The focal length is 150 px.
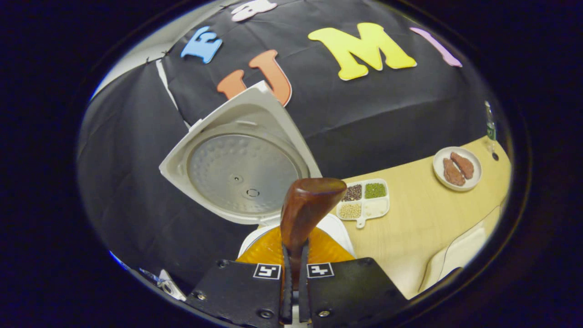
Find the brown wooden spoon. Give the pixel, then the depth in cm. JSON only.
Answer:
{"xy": [306, 205], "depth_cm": 7.3}

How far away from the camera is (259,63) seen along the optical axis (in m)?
0.43

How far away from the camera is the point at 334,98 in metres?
0.46

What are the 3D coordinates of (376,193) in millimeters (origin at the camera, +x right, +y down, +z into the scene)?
(250, 90, 379)

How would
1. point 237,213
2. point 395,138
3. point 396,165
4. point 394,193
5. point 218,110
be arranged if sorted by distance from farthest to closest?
point 396,165 → point 395,138 → point 394,193 → point 237,213 → point 218,110

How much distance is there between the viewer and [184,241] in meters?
0.56

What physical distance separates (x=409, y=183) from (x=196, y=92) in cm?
95.4

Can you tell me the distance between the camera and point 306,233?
3.52 inches

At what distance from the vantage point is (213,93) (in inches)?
20.21

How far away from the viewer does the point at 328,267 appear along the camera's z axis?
6.2cm

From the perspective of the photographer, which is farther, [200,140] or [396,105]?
[396,105]

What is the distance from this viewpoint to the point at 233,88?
50.4cm

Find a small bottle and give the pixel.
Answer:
(489, 127)

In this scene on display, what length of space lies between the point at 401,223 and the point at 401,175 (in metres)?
0.20

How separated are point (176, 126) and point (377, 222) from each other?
92.2 centimetres

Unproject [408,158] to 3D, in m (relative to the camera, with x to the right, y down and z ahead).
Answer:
(0.492, -0.043, 0.473)

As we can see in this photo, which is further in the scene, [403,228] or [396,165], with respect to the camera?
[396,165]

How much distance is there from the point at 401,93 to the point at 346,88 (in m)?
0.22

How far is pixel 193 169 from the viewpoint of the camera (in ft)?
0.55
